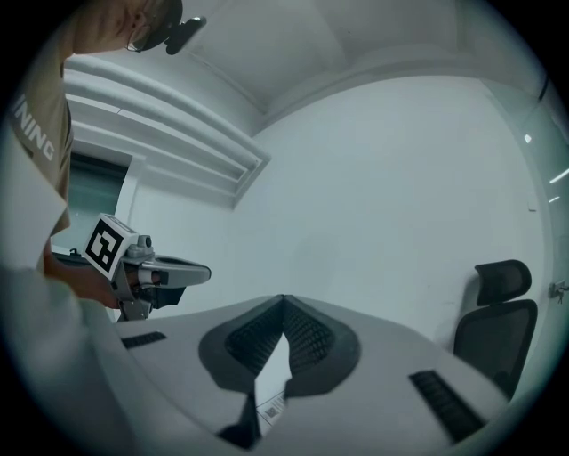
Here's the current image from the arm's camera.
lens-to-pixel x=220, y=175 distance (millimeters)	1293
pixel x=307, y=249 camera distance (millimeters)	806
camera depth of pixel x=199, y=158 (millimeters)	1093
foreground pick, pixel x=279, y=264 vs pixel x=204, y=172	pixel x=279, y=264
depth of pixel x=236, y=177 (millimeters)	1439
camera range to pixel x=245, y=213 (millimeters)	1240
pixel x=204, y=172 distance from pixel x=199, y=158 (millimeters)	152
